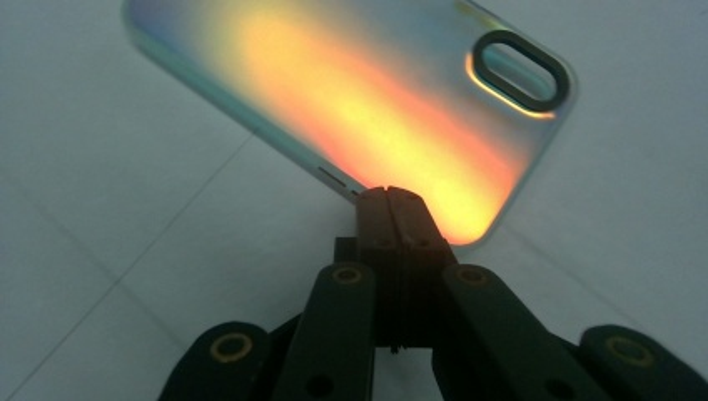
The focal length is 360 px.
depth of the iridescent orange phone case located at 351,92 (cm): 13
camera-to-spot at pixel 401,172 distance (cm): 12
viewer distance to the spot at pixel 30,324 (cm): 11
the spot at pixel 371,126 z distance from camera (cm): 12
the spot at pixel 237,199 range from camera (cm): 12
